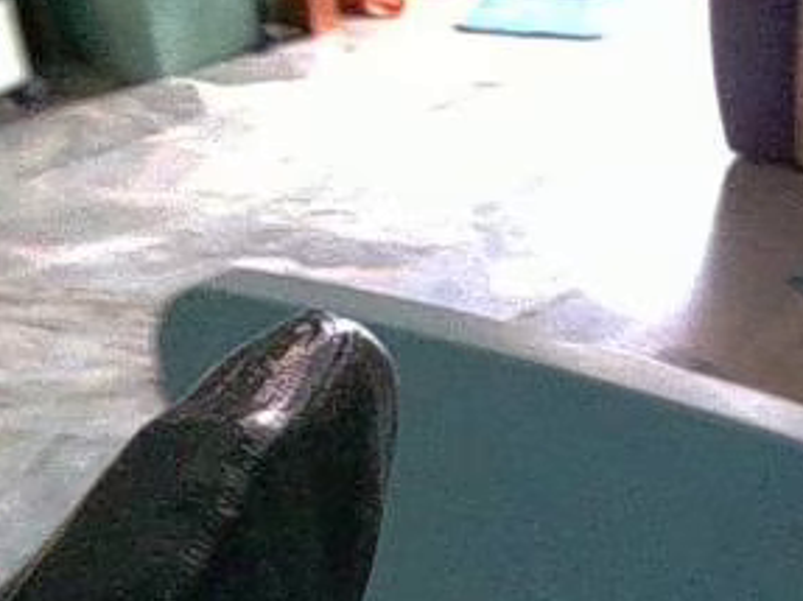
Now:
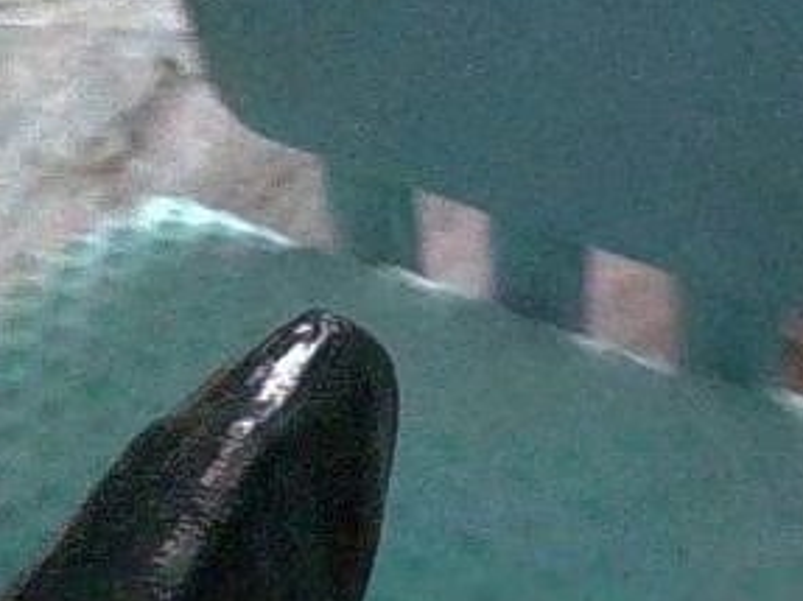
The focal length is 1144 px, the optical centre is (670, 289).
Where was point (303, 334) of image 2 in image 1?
on the gripper
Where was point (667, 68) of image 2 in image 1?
out of view
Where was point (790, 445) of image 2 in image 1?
out of view
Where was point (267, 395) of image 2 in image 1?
on the gripper
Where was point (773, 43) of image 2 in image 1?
out of view
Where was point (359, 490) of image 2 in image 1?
on the gripper
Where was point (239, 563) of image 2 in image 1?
on the gripper
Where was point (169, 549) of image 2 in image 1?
on the gripper
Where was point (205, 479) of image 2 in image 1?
on the gripper
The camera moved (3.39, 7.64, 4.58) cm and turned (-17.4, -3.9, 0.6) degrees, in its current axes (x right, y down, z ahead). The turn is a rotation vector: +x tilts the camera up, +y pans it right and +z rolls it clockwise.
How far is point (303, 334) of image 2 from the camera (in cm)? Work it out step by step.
In image 1: it moves with the camera, so can't triangulate
Depth ~ 9.5 cm
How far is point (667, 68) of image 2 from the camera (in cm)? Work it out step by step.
In image 1: out of view, so can't triangulate
Depth ~ 40.7 cm
